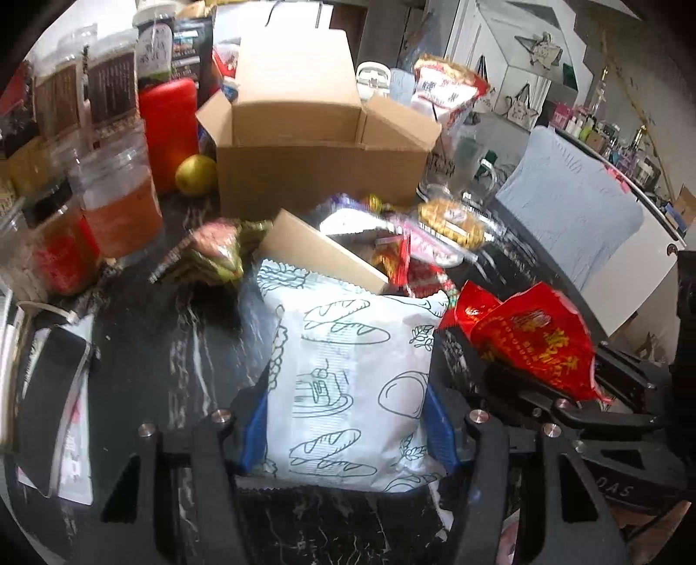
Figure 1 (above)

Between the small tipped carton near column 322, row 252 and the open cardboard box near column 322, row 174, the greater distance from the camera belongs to the open cardboard box.
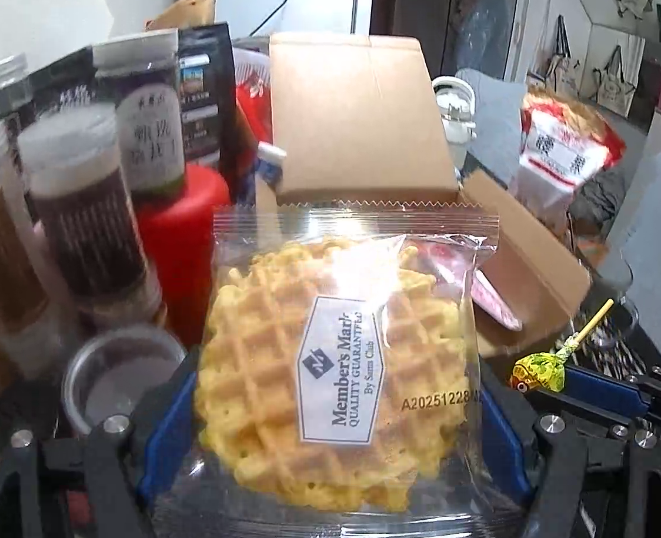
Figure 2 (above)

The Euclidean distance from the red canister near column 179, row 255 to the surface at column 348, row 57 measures 14 inches.
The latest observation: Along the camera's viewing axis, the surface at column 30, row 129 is 5 inches out.
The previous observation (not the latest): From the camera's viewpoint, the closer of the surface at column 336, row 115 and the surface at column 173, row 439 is the surface at column 173, row 439.
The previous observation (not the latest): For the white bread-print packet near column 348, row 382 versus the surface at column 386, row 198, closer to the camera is the white bread-print packet near column 348, row 382.
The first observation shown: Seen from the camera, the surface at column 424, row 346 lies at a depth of 4 inches.
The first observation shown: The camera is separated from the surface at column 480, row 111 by 64 inches.
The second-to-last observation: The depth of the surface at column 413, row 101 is 16 inches.
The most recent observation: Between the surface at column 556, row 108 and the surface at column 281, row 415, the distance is 21 inches.
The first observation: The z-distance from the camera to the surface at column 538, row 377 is 4 inches.
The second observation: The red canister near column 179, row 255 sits 10 inches from the camera.
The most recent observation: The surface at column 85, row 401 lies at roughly 7 inches from the camera.
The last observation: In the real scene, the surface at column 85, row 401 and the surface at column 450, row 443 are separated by 8 inches, point to point.
